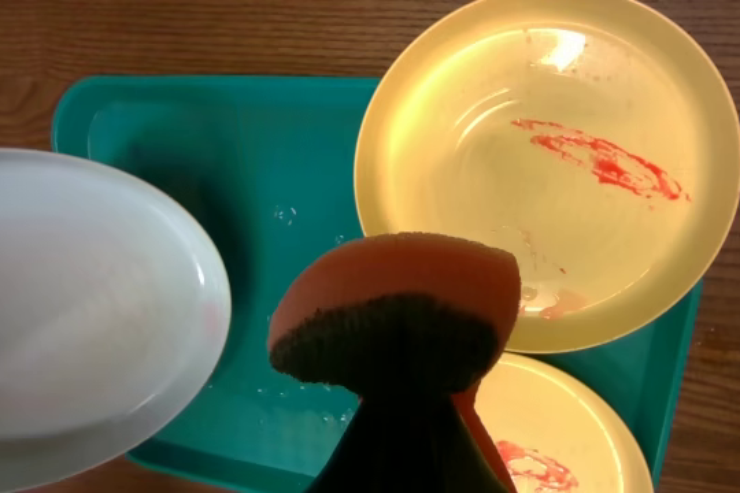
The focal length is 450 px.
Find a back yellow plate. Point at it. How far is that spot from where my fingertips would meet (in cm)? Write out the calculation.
Where the fingertips would meet: at (404, 407), depth ≈ 9.5 cm
Back yellow plate: at (547, 163), depth ≈ 23.5 cm
Ahead = object depth - fingertip depth = 23.5 - 9.5 = 14.0 cm
Right of the fingertips ≈ 7.5 cm
Down from the fingertips ≈ -7.8 cm
Total distance = √(ahead² + right² + down²) = √(14.0² + 7.5² + (-7.8)²) = 17.7 cm
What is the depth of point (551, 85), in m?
0.221
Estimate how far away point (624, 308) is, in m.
0.239
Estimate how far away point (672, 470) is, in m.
0.273
